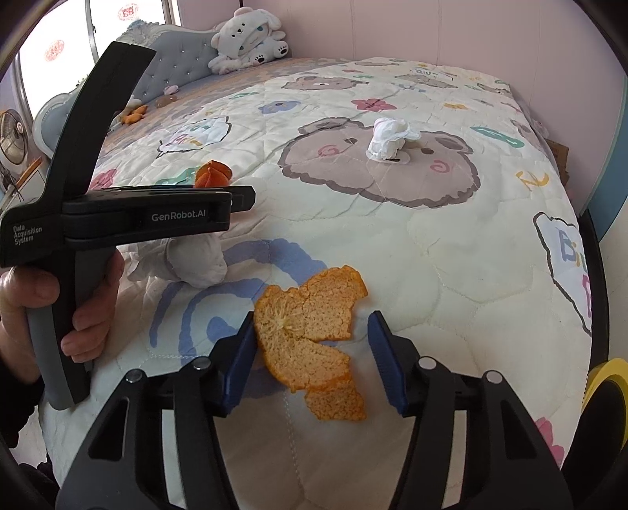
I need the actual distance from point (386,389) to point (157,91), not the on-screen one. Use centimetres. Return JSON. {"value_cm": 212.9}
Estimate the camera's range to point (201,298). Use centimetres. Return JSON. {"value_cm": 13.7}
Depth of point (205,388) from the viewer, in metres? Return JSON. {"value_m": 0.065}
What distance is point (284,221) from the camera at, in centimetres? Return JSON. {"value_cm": 18.0}
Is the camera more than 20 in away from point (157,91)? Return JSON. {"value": true}
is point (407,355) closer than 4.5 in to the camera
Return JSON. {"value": true}
